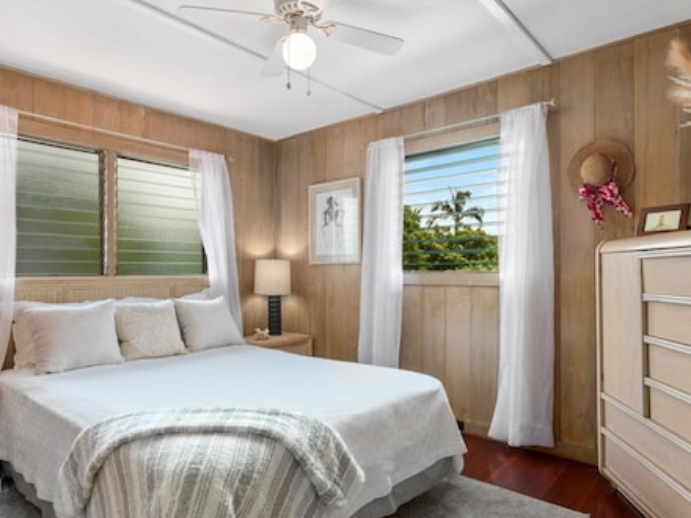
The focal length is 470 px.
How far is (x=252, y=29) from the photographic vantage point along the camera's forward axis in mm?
2573

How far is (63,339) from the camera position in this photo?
263 cm

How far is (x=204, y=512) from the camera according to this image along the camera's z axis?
1330mm

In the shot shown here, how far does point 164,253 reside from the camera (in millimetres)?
3898

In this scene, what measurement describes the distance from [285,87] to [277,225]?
5.36ft

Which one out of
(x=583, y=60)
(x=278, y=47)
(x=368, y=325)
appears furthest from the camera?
(x=368, y=325)

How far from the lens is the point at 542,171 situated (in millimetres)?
3156

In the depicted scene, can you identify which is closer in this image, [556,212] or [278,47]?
[278,47]

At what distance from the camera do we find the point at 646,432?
224cm

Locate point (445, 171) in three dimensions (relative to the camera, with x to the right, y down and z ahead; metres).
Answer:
(0.75, -0.67, 3.73)

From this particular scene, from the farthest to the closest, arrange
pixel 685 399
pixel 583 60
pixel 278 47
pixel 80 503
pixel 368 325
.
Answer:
pixel 368 325
pixel 583 60
pixel 278 47
pixel 685 399
pixel 80 503

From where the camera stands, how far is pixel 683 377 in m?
1.98

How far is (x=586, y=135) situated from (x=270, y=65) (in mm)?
1975

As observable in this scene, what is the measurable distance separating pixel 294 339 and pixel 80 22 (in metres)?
2.80

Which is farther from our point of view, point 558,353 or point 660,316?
point 558,353

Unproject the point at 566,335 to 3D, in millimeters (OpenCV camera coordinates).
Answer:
(1380, 483, 3123)

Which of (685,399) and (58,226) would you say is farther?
(58,226)

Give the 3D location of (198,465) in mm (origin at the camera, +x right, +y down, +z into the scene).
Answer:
(-454, 635, 1412)

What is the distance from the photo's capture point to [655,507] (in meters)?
2.15

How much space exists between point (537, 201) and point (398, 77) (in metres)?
1.25

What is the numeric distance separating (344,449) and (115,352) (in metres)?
1.75

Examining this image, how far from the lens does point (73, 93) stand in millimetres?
3255

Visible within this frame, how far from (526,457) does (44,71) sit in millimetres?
4021
